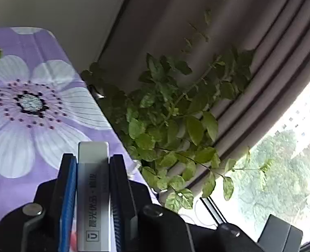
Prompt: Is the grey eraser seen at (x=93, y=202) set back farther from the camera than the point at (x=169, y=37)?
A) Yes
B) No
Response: B

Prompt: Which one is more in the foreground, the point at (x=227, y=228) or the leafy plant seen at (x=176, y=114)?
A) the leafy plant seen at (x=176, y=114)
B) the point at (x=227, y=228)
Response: B

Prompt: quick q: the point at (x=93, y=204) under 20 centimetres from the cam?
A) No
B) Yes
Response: B

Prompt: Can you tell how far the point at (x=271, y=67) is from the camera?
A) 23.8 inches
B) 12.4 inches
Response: A

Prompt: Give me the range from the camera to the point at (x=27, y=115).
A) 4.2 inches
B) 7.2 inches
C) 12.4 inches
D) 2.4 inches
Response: C

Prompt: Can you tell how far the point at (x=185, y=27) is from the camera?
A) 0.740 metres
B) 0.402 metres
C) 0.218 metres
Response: A

